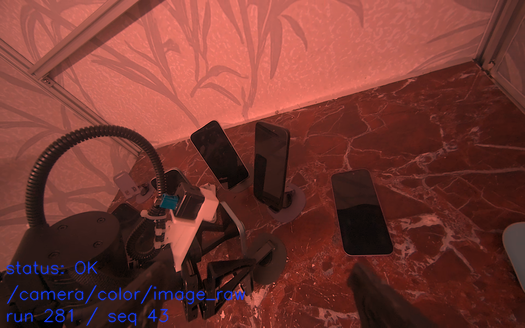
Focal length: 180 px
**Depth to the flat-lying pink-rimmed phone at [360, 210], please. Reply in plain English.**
Measured from the camera, the flat-lying pink-rimmed phone at [360, 210] is 322 millimetres away.

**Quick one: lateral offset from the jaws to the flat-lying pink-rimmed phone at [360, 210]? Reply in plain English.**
Relative to the jaws, the side-to-side position of the flat-lying pink-rimmed phone at [360, 210] is 180 millimetres right.

